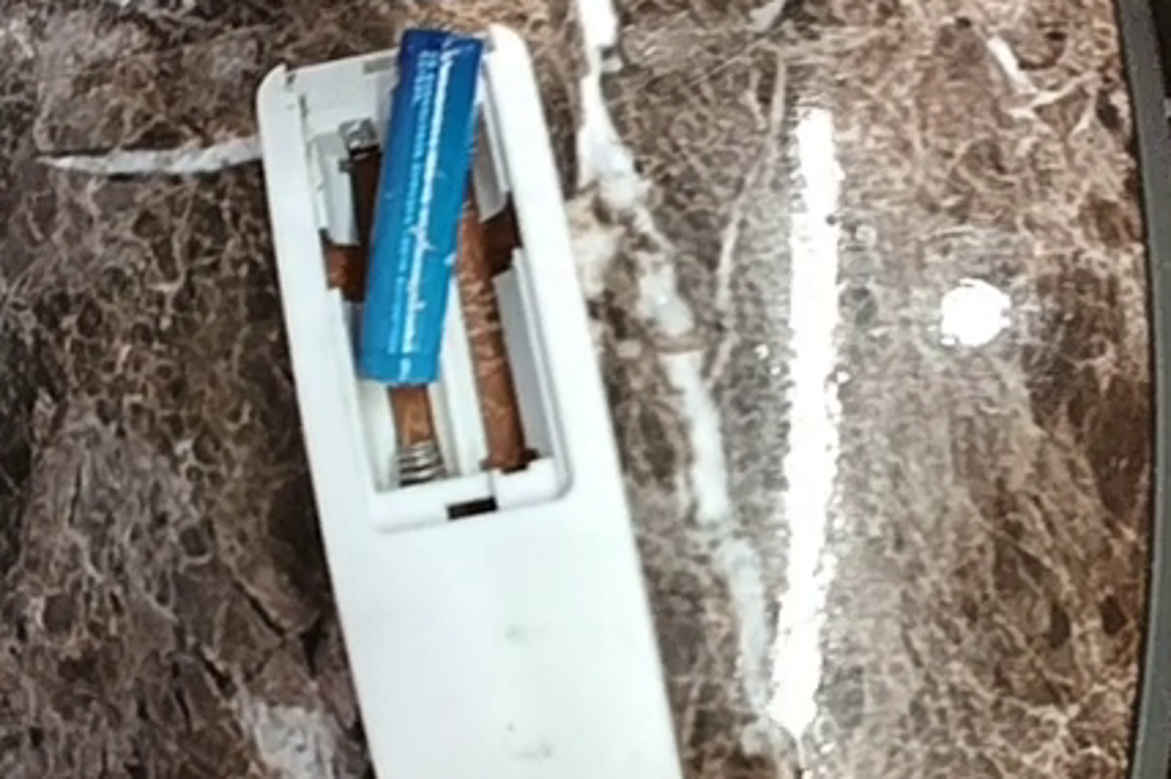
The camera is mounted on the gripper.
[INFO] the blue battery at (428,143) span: 4cm.
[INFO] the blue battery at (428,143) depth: 10cm.
